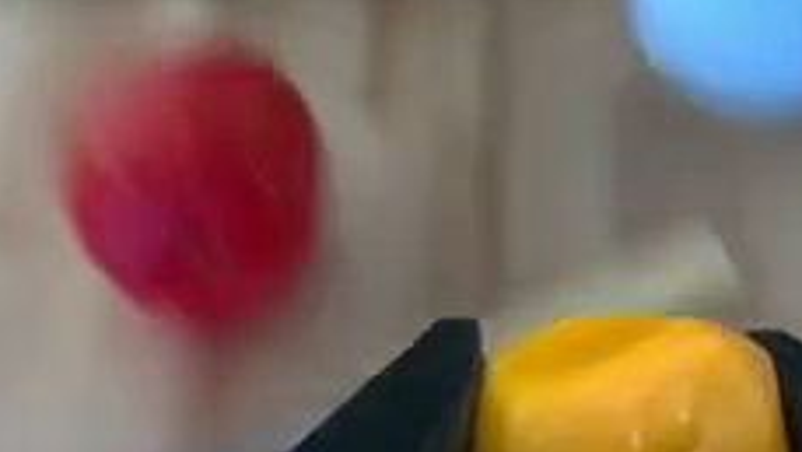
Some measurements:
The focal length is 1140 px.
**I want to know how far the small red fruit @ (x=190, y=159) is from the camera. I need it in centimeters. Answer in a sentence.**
The small red fruit @ (x=190, y=159) lies at roughly 31 cm from the camera.

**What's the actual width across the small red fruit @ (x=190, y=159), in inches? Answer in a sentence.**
The small red fruit @ (x=190, y=159) is roughly 3 in across.

